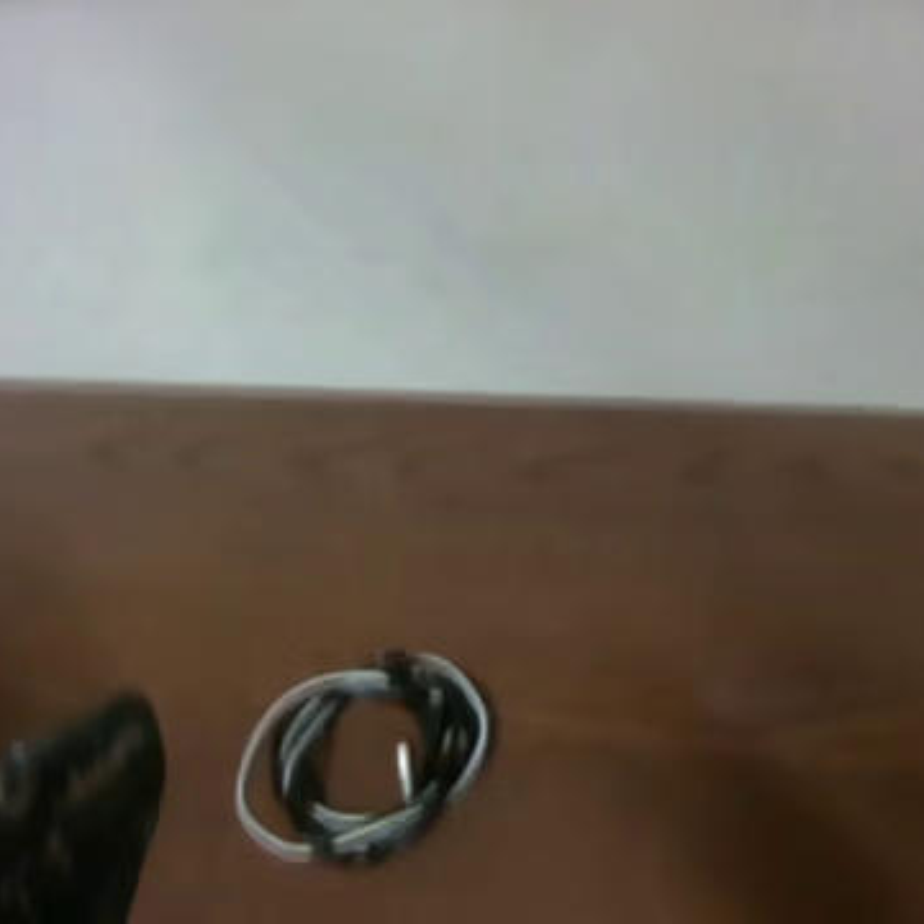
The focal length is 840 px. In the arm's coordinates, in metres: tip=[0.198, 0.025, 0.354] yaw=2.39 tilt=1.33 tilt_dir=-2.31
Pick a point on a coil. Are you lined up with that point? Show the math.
Coil: pixel (365, 753)
Spot straight below the gripper: below the picture
Offset right in the picture ≈ -0.144 m
Offset up in the picture ≈ 0.228 m
Picture right, in the arm's axes = (cos(yaw), sin(yaw)) = (cos(2.39), sin(2.39)) = (-0.731, 0.683)
Picture up, in the arm's axes = (-sin(yaw), cos(yaw)) = (-0.683, -0.731)
Move = offset right · picture right + offset up · picture up = -0.144 · (-0.731, 0.683) + 0.228 · (-0.683, -0.731) = (-0.050, -0.265) m
New position = tip + move = (0.198, 0.025) + (-0.050, -0.265) = (0.148, -0.240) m
Distance to move = √((-0.050)² + (-0.265)²) = 0.270 m
Lined up (within 0.02 m)? 0.270 ≥ 0.02, so no
